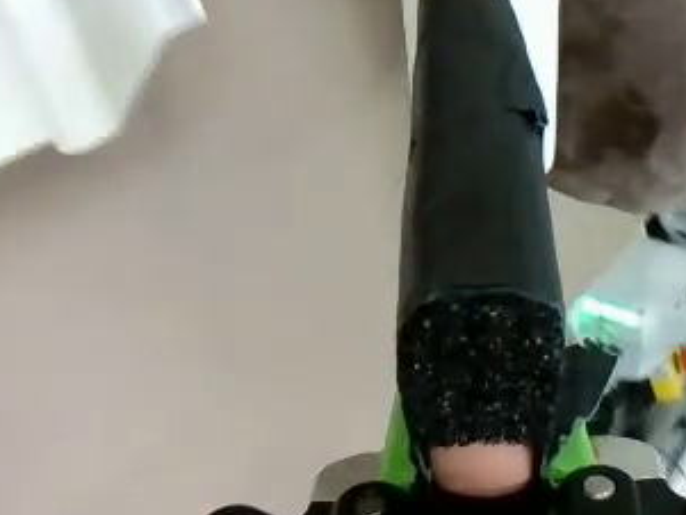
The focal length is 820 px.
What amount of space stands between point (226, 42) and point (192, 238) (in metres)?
0.10

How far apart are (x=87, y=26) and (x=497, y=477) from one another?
8.71 inches

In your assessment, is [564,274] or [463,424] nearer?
[463,424]

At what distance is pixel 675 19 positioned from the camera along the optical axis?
0.34 metres

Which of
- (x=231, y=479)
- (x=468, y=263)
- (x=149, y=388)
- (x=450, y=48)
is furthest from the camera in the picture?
(x=231, y=479)

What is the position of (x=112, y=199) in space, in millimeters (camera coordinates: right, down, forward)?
(-106, -25, 366)

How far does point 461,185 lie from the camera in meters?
0.11

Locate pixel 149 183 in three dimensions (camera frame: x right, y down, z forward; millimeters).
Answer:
(-91, -33, 378)

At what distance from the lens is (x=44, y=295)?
34.9cm

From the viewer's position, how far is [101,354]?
37.5 cm

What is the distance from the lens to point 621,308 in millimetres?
910

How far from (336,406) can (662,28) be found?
0.29 metres

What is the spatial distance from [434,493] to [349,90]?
0.36m

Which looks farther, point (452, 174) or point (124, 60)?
point (124, 60)

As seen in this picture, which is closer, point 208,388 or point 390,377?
point 208,388

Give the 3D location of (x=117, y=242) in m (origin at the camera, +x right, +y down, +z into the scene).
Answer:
(-0.105, -0.006, 0.371)

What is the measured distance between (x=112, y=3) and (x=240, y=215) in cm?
14.9

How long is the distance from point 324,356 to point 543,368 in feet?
1.25

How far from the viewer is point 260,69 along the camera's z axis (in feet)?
1.35

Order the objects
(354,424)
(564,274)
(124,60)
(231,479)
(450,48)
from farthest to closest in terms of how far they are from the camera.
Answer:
(564,274)
(354,424)
(231,479)
(124,60)
(450,48)

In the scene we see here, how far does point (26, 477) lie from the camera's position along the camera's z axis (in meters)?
0.35

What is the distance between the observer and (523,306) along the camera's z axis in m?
0.10

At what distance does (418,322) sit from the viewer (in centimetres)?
10.0
